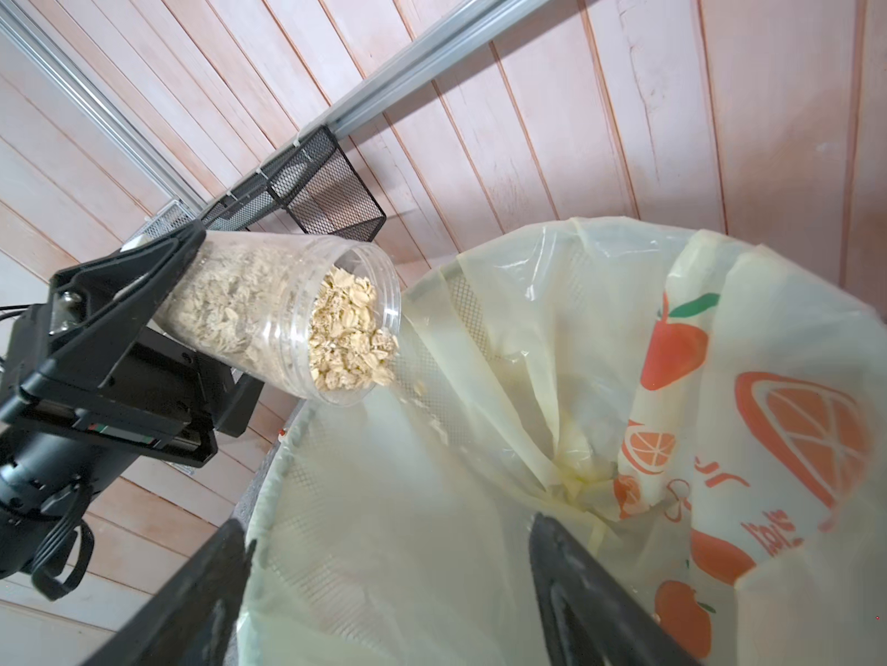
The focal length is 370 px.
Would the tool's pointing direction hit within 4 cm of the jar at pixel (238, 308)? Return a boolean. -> false
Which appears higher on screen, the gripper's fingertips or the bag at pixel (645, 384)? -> the bag at pixel (645, 384)
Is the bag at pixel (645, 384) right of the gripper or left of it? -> right
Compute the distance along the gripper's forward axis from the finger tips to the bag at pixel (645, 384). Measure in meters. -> 0.109 m
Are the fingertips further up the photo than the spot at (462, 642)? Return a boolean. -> true
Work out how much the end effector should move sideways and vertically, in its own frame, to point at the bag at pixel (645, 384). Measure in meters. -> right by 0.137 m, then down by 0.029 m
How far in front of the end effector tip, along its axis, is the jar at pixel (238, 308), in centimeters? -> 7.2 cm
